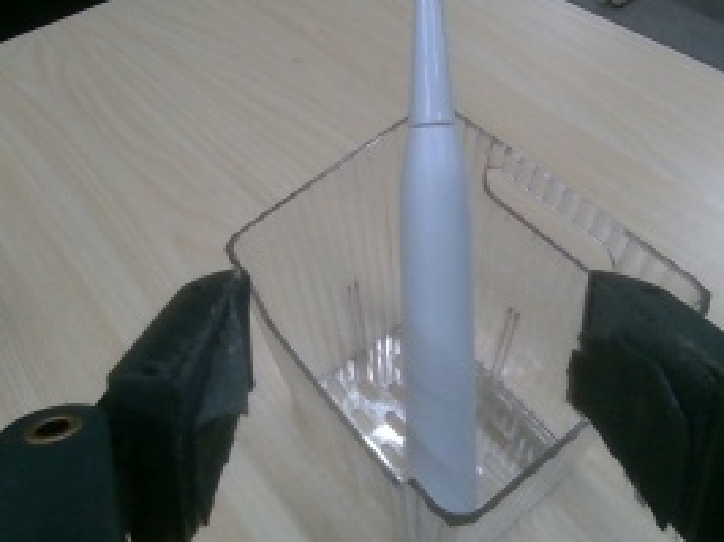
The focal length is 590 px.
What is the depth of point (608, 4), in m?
1.641
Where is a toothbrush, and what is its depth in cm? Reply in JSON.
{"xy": [436, 208], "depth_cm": 19.0}
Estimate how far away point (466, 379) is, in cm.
19.8
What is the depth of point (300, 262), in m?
0.212
